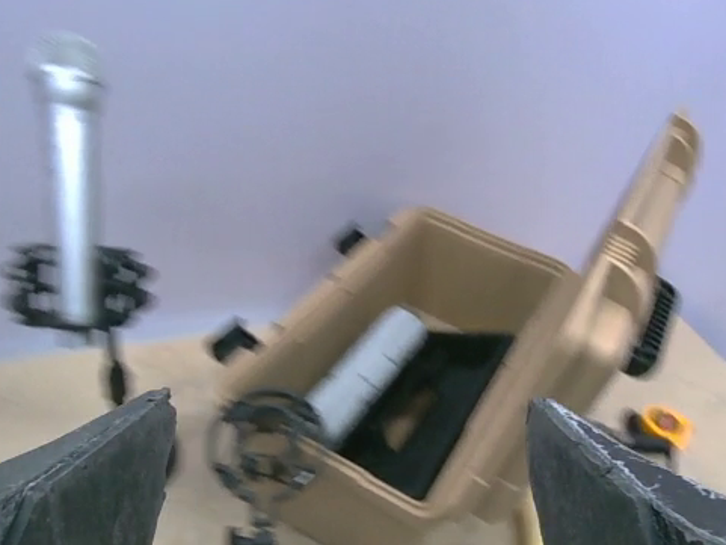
Would the microphone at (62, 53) survive a crop that discards the right half of the image? Format: JSON
=> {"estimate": "yes"}
Nudging the microphone so it sits further from the image's vertical centre line means moving it which way, left or right? Format: JSON
=> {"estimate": "left"}
